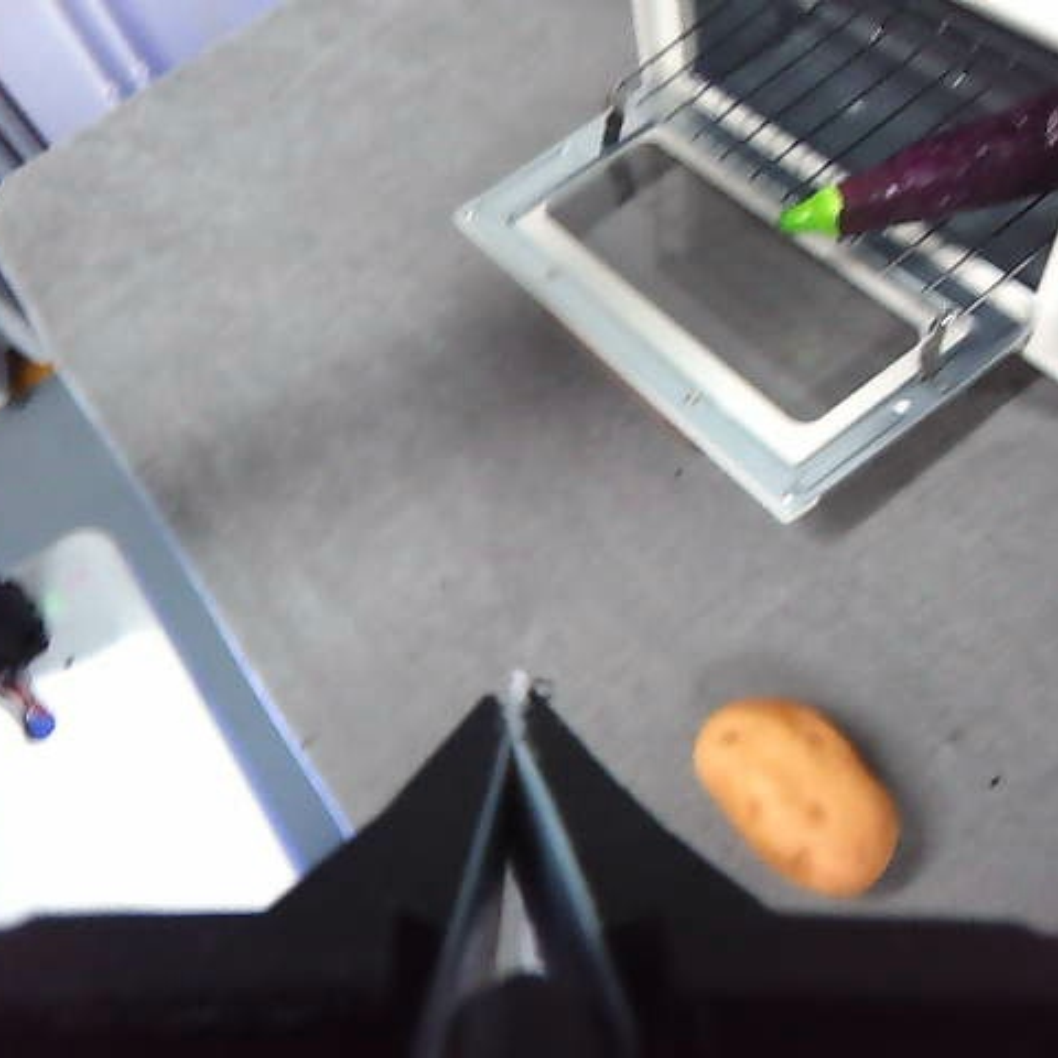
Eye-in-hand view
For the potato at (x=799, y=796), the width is 6.0 centimeters.
